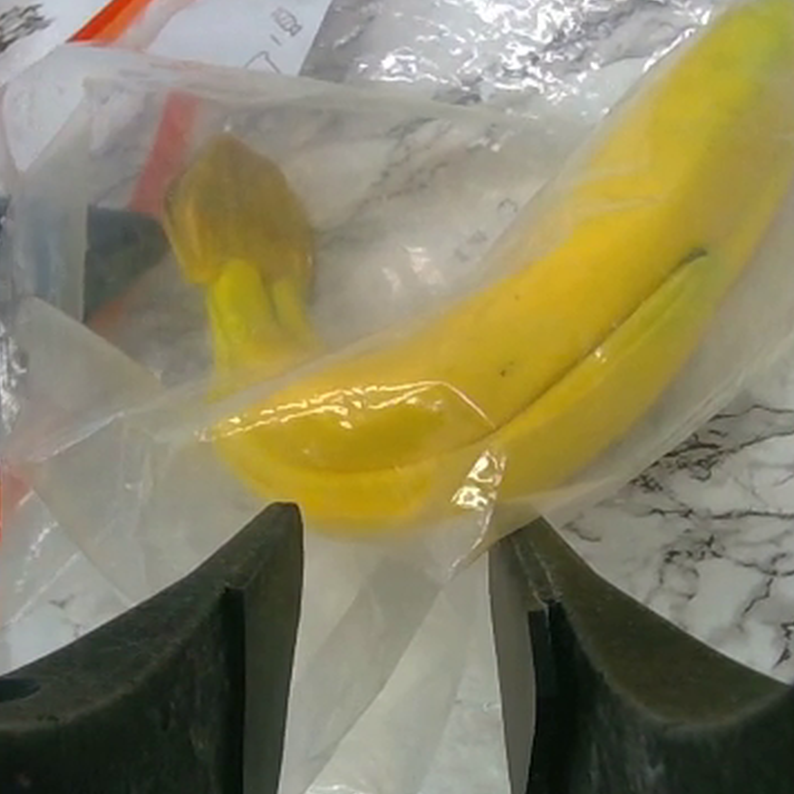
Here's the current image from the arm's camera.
Taking min over x of the image's centre point and the banana, which would be picked, the object or the centre?
The centre.
Would an arrow drawn from the gripper pointing toward the banana aim to the left or right?
Right.
